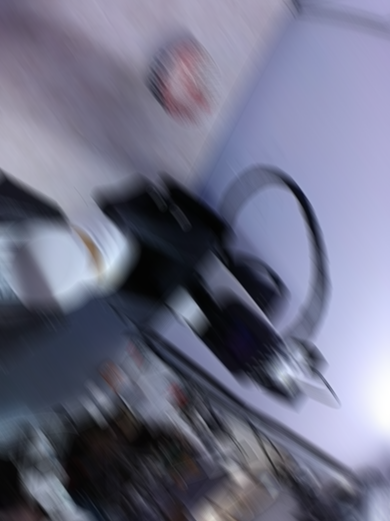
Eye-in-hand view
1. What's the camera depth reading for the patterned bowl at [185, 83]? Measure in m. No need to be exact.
0.40 m
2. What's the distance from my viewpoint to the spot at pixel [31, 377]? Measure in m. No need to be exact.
0.47 m
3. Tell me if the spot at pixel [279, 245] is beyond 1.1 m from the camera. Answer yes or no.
no
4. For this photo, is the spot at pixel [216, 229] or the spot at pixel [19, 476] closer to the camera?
the spot at pixel [216, 229]
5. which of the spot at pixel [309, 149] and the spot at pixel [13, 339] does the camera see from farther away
the spot at pixel [309, 149]
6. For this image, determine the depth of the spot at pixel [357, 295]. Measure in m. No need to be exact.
0.52 m
